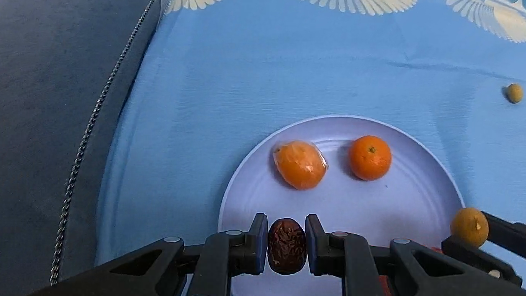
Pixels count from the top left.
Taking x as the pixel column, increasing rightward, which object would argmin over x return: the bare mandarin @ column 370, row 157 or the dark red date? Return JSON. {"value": "the dark red date"}
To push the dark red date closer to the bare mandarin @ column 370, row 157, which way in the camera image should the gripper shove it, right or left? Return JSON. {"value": "right"}
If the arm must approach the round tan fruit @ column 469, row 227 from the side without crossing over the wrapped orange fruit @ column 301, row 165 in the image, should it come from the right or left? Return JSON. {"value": "right"}
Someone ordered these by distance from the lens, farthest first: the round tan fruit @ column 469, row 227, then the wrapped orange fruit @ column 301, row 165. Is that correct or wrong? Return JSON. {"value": "wrong"}
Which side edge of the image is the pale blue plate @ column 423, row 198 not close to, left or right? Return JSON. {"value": "left"}
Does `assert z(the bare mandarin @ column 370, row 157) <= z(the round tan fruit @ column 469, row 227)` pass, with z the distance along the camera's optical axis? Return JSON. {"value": "no"}
